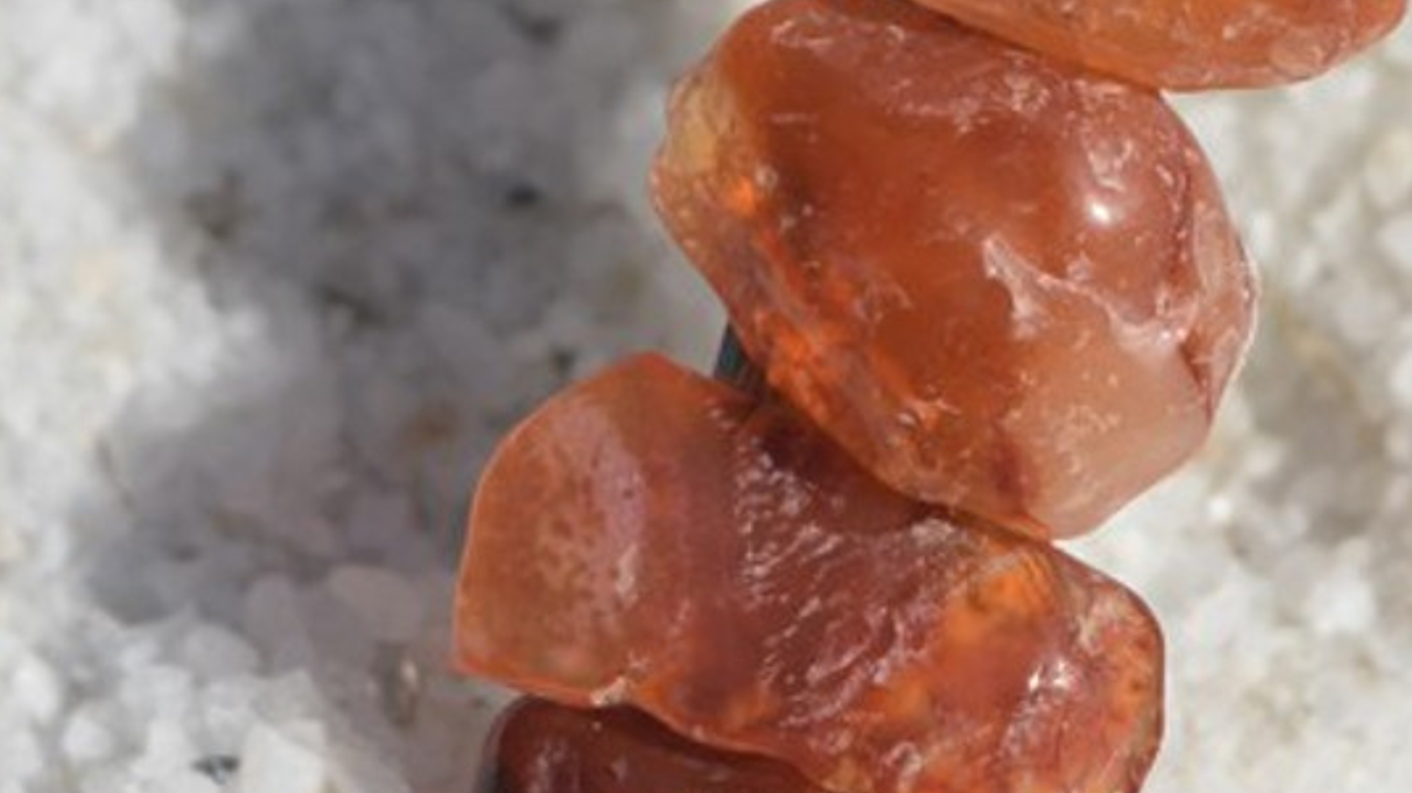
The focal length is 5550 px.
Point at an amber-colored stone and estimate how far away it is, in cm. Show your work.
Location: (799, 607)
Opposite edges: (483, 486), (1149, 741)
Apparent size = sqrt((1149 - 483)**2 + (741 - 486)**2) = 713 px
Physical size ~ 1.5 cm
Depth = focal length * physical size / apparent size = 5550 * 1.5 / 713 = 11.7 cm
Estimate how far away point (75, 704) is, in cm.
12.5
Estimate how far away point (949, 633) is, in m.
0.116
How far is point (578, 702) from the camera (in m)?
0.117
